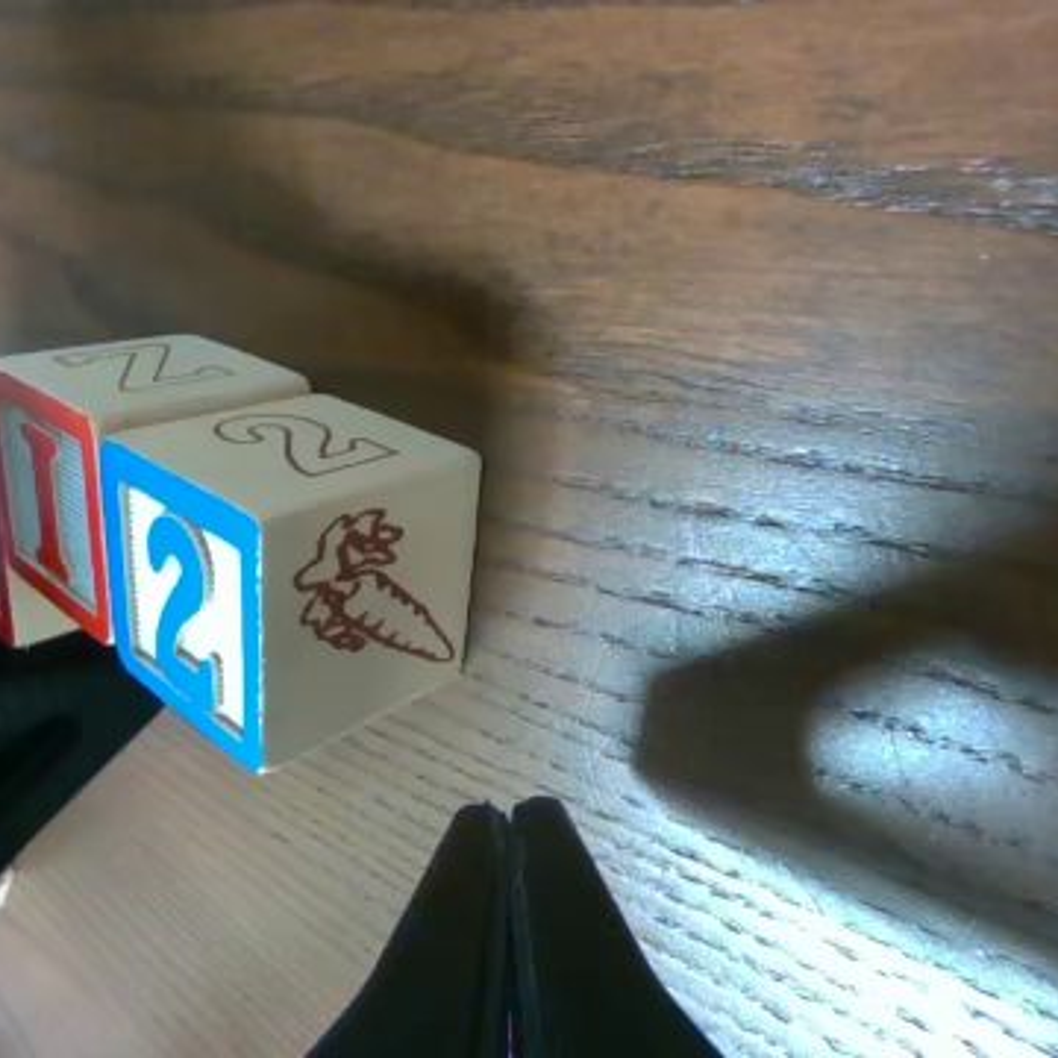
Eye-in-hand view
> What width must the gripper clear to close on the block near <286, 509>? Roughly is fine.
4 cm
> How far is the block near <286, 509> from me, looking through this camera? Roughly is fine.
9 cm
